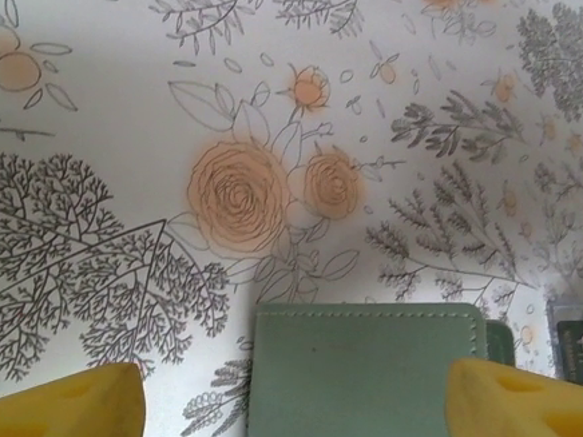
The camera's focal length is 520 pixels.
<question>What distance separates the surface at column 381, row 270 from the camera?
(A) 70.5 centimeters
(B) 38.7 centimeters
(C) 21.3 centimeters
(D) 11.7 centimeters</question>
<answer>(C)</answer>
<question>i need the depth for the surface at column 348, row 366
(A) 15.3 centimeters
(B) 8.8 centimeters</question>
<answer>(A)</answer>
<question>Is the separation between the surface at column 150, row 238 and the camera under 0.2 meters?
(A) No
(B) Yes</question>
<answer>(B)</answer>
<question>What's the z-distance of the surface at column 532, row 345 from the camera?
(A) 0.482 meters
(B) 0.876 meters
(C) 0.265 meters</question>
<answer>(C)</answer>
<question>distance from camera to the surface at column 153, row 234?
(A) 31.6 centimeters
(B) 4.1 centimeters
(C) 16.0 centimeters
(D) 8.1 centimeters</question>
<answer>(C)</answer>
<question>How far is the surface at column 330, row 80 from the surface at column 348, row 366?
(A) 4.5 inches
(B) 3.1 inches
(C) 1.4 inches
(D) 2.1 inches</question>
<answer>(A)</answer>
